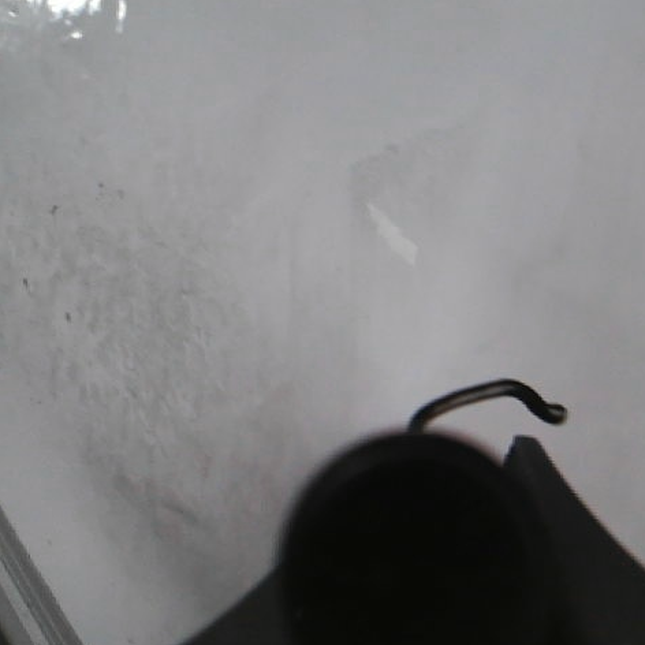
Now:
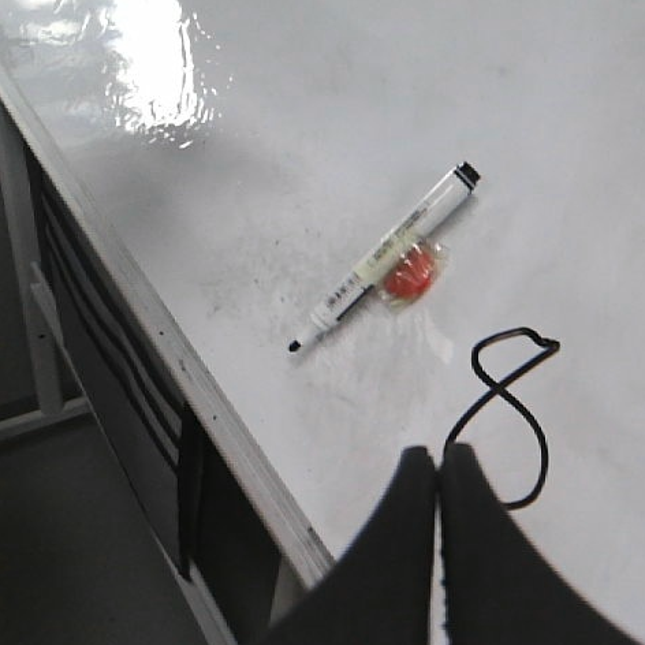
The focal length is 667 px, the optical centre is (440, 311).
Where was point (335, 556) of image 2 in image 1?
out of view
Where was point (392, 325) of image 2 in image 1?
[259, 369]
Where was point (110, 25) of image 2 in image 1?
out of view
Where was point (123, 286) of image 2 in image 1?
out of view
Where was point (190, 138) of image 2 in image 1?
out of view
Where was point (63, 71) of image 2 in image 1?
out of view
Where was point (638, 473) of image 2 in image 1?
out of view
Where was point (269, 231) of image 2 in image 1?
[41, 189]
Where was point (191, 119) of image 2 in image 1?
out of view
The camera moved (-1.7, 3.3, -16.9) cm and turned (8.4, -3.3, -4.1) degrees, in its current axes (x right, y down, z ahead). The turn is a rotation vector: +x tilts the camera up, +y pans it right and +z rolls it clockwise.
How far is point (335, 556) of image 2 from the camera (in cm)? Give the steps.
Same point in image 1: out of view, so can't triangulate
Depth ≈ 32.9 cm
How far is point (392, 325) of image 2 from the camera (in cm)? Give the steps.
Same point in image 1: (259, 369)
Lens distortion: small
Corrected for the turn = (259, 369) rotated by (-8.4, 3.3, 4.1) degrees = (289, 456)
Disparity in y = 456 - 325 = 131 px
Pixels from centre = 456 - 311 = 145 px
Depth = (focal length · move down - pixels from centre · move ahead) / disparity = (667 · 3.3 - 145 · (-16.9)) / 131 = (2201.1 - (-2450.5)) / 131 = 4651.6 / 131 = 35.5 cm
